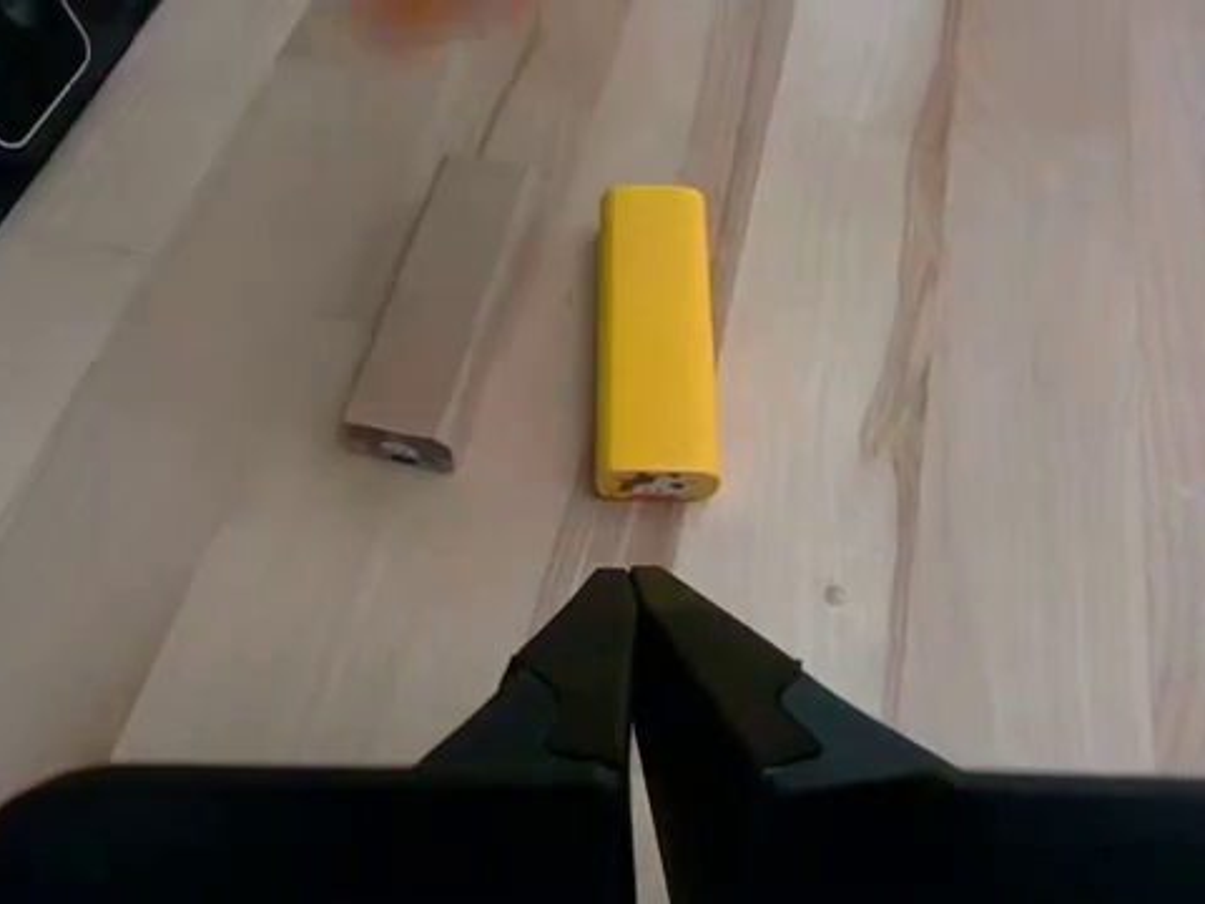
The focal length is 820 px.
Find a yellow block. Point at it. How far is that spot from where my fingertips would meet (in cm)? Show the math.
Where the fingertips would meet: at (636, 597), depth: about 10.9 cm
Yellow block: at (656, 340), depth: about 17.2 cm
Ahead = object depth - fingertip depth = 17.2 - 10.9 = 6.3 cm
Right of the fingertips: about 1.0 cm
Down from the fingertips: about -4.3 cm
Total distance = sqrt(ahead^2 + right^2 + down^2) = sqrt(6.3^2 + 1.0^2 + (-4.3)^2) = 7.7 cm
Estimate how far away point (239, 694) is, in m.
0.155
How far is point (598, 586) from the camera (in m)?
0.096
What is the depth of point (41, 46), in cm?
20.2
